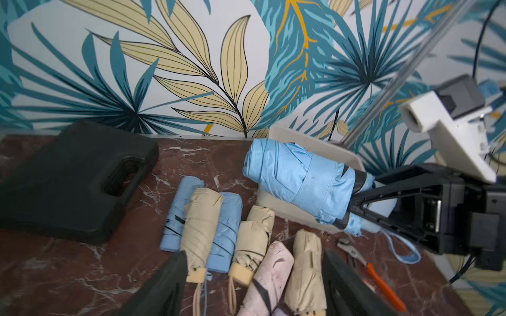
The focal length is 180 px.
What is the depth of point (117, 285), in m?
0.309
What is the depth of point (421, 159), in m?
0.634
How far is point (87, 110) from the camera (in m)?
0.464
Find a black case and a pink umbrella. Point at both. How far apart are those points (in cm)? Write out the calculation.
Black case: at (68, 186), depth: about 32.4 cm
Pink umbrella: at (271, 273), depth: about 35.2 cm
Difference in the image plane: about 40.9 cm
Depth difference = 35.2 - 32.4 = 2.8 cm
Straight-line distance = sqrt(difference in the image plane^2 + depth difference^2) = sqrt(40.9^2 + 2.8^2) = 41.0 cm
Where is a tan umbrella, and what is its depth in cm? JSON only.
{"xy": [202, 218], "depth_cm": 35.8}
